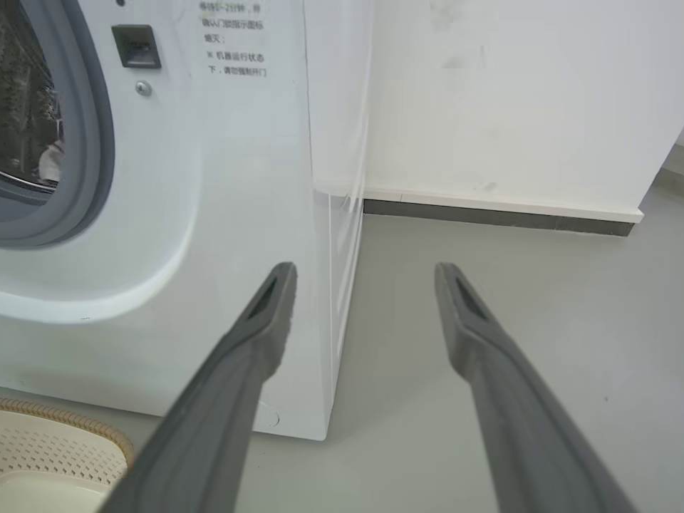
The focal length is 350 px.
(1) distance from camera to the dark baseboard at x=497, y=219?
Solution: 87.0 cm
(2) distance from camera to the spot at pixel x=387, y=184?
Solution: 88.3 cm
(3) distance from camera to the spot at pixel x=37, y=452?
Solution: 43.3 cm
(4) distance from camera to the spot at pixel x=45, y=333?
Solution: 38.0 cm
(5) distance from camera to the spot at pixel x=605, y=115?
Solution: 67.7 cm
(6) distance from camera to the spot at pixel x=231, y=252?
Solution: 26.1 cm
